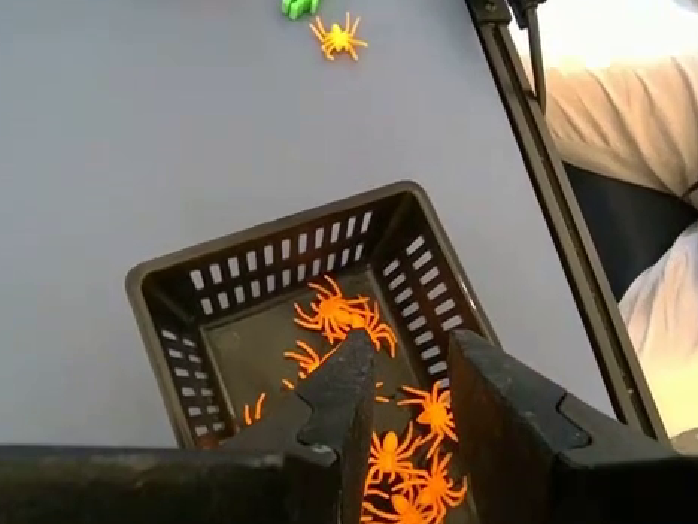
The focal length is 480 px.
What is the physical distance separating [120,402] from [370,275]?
4.59 inches

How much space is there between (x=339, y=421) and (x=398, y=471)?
5.63 inches

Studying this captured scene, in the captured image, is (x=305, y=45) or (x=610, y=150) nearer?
(x=305, y=45)

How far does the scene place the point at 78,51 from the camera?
9.40 inches

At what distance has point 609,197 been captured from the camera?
687 mm

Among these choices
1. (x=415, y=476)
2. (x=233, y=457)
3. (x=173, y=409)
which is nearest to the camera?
(x=233, y=457)

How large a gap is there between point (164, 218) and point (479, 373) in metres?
0.179

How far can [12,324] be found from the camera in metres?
0.193

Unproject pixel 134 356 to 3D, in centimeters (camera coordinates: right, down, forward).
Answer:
(-8.8, 3.9, 19.8)

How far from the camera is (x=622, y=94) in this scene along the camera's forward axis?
0.638 metres

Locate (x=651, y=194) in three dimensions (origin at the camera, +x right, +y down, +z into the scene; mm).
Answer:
(440, -97, 696)

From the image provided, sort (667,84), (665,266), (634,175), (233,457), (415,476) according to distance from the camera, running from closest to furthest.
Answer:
(233,457)
(415,476)
(665,266)
(667,84)
(634,175)

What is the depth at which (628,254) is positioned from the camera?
0.658 metres

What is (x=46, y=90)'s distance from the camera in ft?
0.752

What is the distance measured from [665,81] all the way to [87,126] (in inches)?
27.60

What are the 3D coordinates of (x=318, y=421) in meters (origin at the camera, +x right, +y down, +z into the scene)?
(-0.004, 0.021, 0.064)

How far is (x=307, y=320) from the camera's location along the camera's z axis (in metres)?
0.208

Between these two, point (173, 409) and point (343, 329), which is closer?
point (173, 409)

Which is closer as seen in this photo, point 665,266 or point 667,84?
point 665,266

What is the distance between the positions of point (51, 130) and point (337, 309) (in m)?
0.156

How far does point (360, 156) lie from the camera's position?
0.817 feet

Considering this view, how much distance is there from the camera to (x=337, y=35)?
266mm

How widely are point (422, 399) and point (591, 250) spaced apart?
0.412 feet
